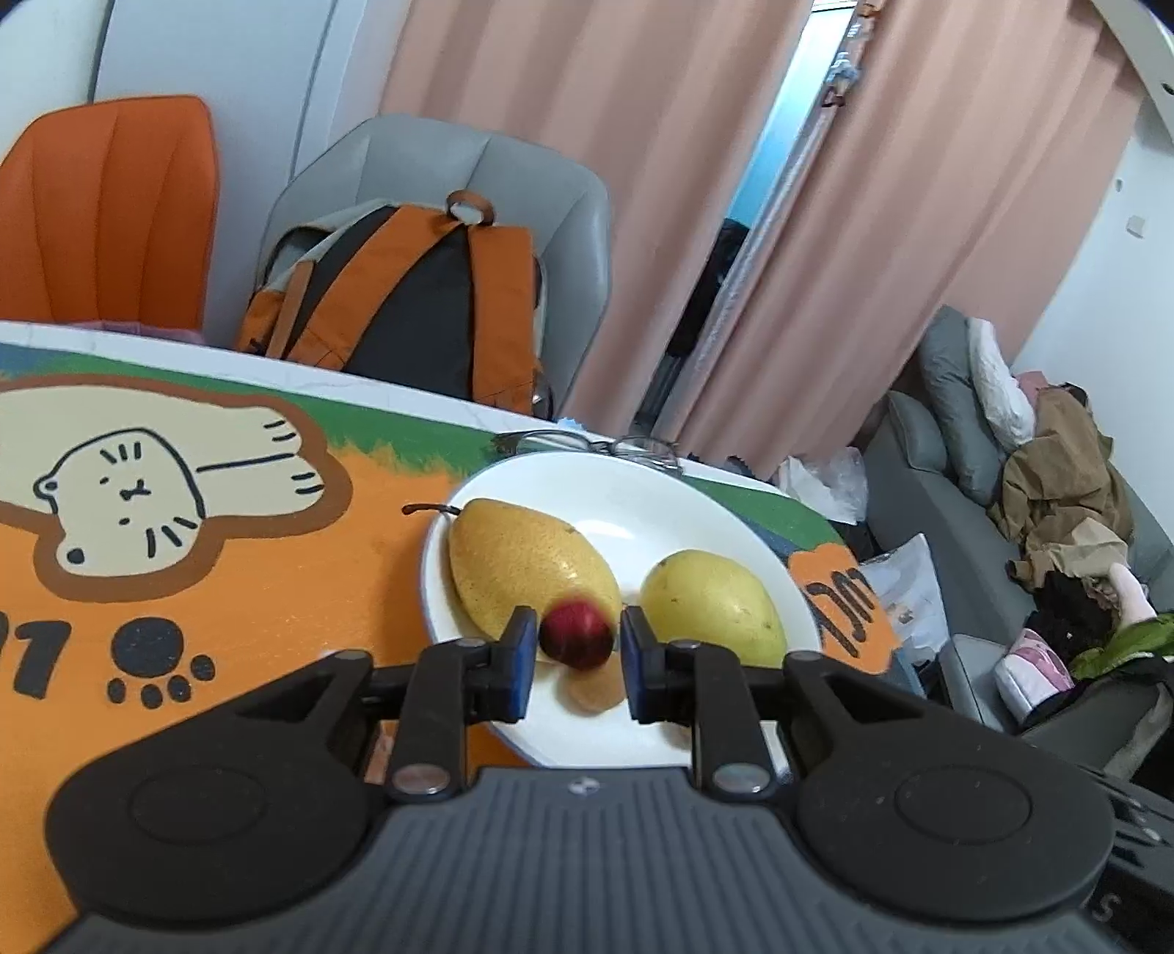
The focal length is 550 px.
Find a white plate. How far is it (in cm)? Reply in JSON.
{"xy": [637, 514], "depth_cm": 32.4}
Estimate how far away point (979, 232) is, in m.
1.366
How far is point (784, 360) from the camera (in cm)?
161.9
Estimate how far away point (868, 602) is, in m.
0.384
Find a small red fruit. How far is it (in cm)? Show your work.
Position in the image: (577, 637)
Edge pixels: (565, 664), (591, 602)
Size in pixels = sqrt((591 - 565)^2 + (664 - 602)^2) = 67 px
Actual size ≈ 1.7 cm
Depth = focal length * actual size / size in pixels = 550 * 1.7 / 67 = 14.0 cm
